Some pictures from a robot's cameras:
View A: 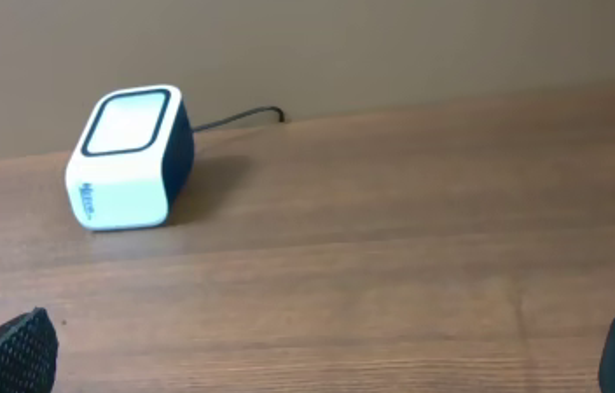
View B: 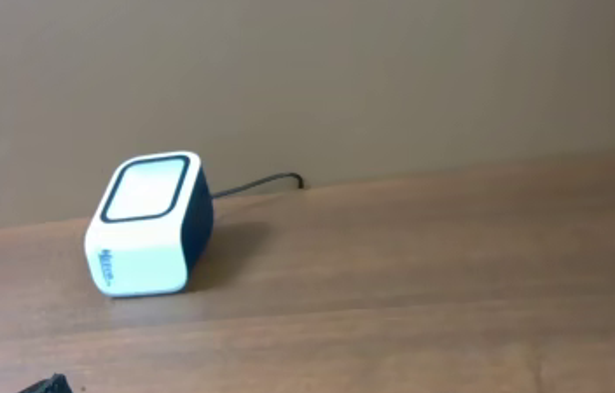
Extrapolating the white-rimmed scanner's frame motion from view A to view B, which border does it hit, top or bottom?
bottom
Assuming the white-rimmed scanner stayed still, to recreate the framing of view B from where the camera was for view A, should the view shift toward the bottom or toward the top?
toward the top
